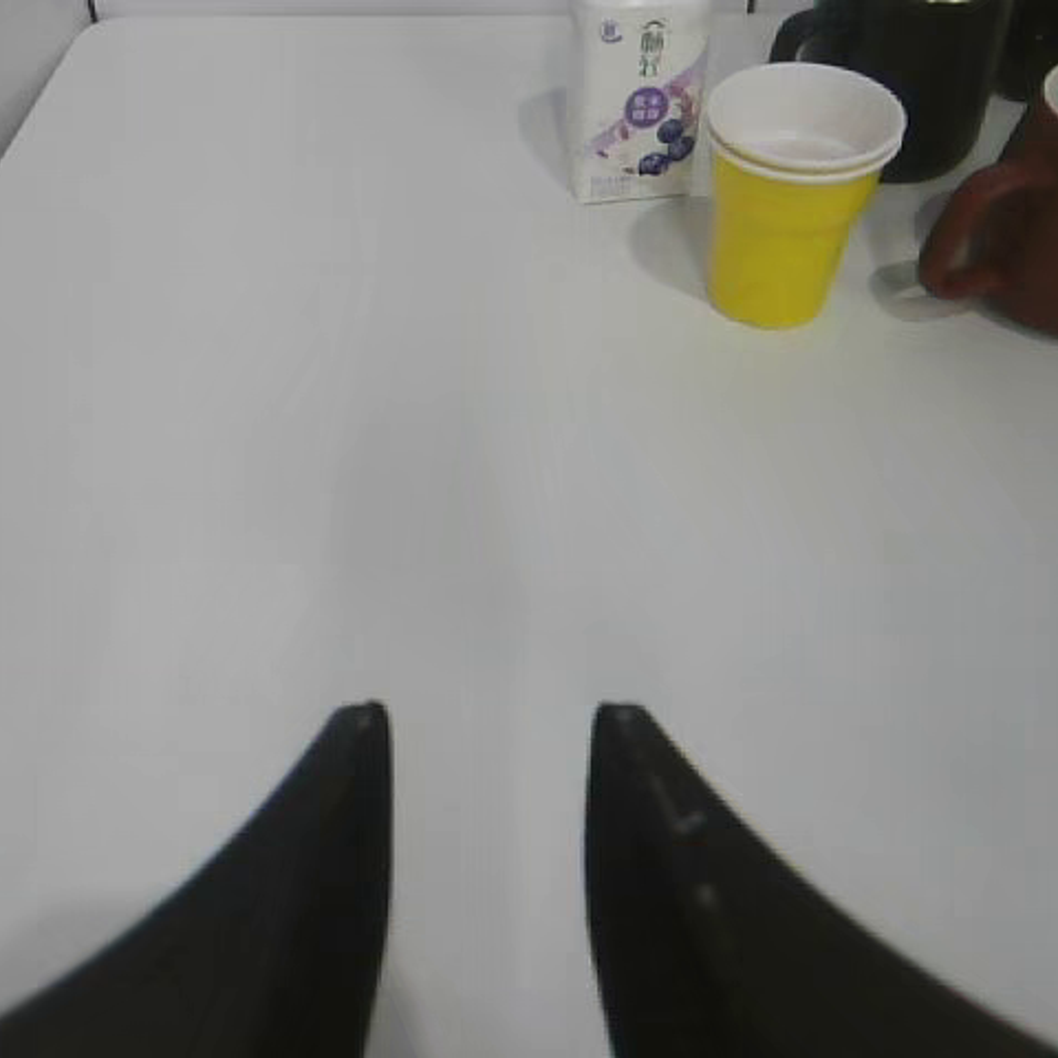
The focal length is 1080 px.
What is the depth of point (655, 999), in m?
0.087
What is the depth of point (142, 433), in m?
0.413
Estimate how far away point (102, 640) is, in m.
0.349
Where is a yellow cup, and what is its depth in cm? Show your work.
Location: (792, 192)
Edges: (804, 65), (804, 322)
Span in pixels = 322 − 65 = 257 px
True span ≈ 9.9 cm
Depth = focal length × true span / span in pixels = 1080 × 9.9 / 257 = 41.6 cm
